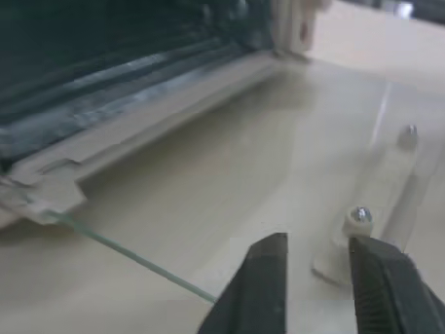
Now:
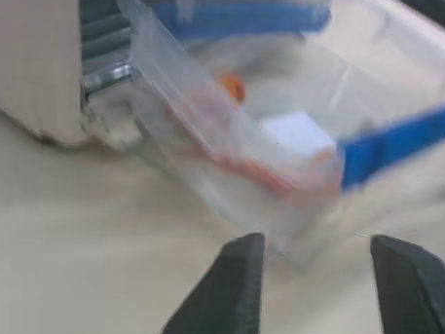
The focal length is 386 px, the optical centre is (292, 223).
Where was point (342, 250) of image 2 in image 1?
hidden
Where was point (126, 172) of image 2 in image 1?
[69, 246]
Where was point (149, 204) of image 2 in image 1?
[96, 284]
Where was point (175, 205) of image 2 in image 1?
[132, 279]
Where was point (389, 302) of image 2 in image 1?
on the gripper
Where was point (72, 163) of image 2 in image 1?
out of view
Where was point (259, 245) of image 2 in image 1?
on the gripper
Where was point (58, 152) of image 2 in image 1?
out of view
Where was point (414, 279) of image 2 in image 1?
on the gripper
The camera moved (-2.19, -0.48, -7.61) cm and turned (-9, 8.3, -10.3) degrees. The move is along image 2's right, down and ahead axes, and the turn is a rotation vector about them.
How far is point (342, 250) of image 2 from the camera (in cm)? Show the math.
In image 1: hidden, so can't triangulate
Depth by eye ≈ 25.2 cm
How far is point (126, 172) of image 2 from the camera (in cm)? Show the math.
In image 1: (69, 246)
Lens distortion: small
With the camera's turn undone = (69, 246) rotated by (9, -8.3, 10.3) degrees = (-11, 134)
Disparity in x = -11 - 126 = -137 px
Pixels from centre = -11 - 292 = -303 px
Depth = (focal length × move right - pixels from centre × move ahead) / disparity = (386 × (-2.19) - (-303) × (-7.61)) / (-137) = (-845.34 - 2305.83) / (-137) = -3151.17 / (-137) = 23.0 cm
